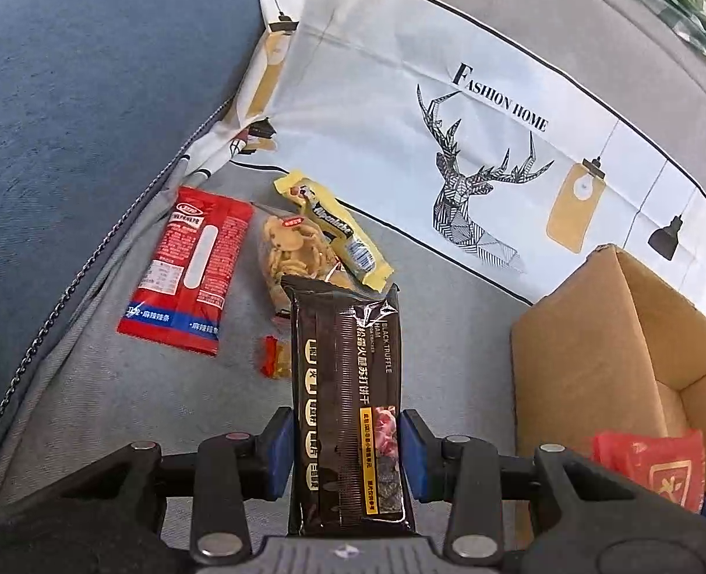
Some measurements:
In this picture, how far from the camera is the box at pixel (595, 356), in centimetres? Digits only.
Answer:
26.7
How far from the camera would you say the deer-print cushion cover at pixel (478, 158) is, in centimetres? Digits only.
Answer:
48.2
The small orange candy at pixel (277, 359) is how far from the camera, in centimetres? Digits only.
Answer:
26.2
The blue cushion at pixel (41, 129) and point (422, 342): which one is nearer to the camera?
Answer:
blue cushion at pixel (41, 129)
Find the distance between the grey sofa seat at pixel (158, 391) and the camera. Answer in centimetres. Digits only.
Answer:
22.4
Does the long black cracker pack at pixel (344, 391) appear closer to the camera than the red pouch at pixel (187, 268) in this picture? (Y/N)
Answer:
Y
